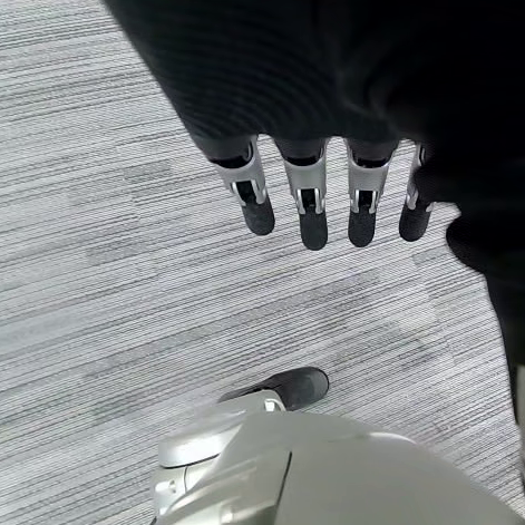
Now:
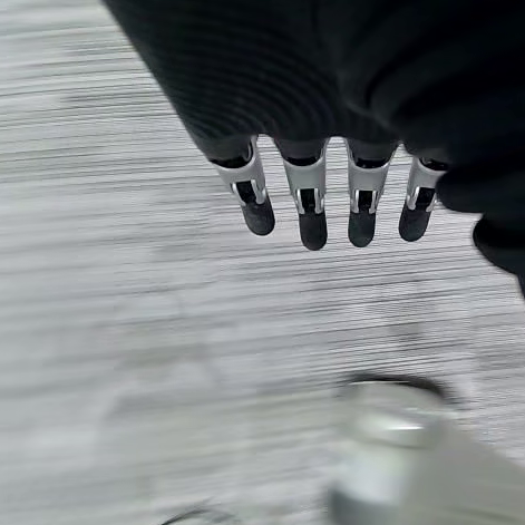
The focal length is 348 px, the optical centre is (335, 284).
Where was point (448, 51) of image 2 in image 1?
on the gripper
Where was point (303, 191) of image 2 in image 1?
on the gripper
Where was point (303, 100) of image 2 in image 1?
on the gripper
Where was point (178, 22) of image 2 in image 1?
on the gripper
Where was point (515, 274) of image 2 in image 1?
on the gripper
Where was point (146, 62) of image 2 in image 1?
on the gripper
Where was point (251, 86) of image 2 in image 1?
on the gripper
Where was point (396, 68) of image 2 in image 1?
on the gripper
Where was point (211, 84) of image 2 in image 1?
on the gripper
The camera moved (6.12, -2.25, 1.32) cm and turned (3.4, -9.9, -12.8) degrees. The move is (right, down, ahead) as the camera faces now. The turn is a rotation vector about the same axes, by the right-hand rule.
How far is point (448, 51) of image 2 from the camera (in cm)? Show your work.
Match in image 1: it moves with the camera, so can't triangulate
Depth by eye ≈ 4.7 cm
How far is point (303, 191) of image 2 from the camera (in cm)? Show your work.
Match in image 1: it moves with the camera, so can't triangulate
Depth by eye ≈ 14.2 cm
